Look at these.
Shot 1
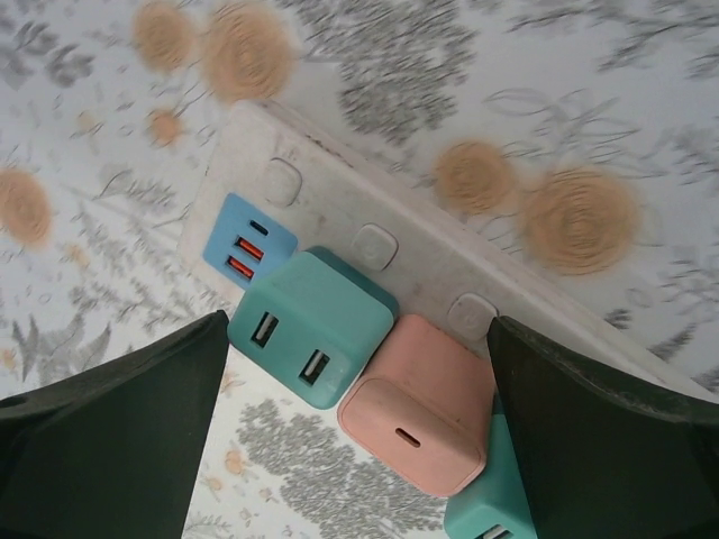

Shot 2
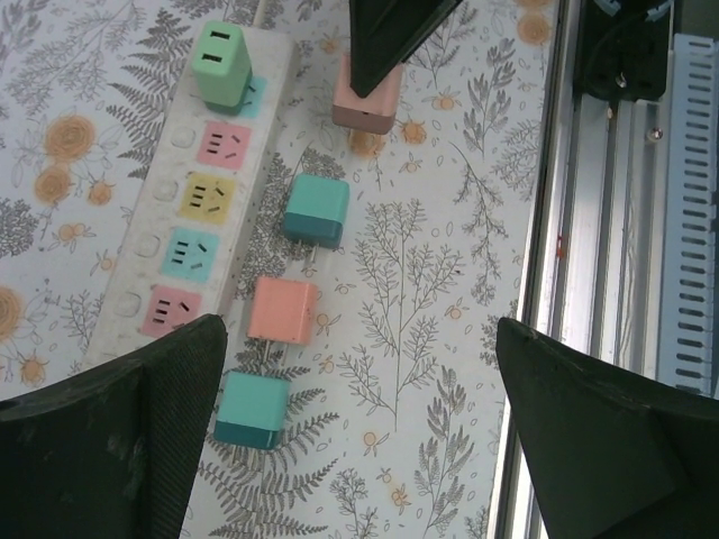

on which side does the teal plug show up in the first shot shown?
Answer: right
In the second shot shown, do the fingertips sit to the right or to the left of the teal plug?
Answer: right
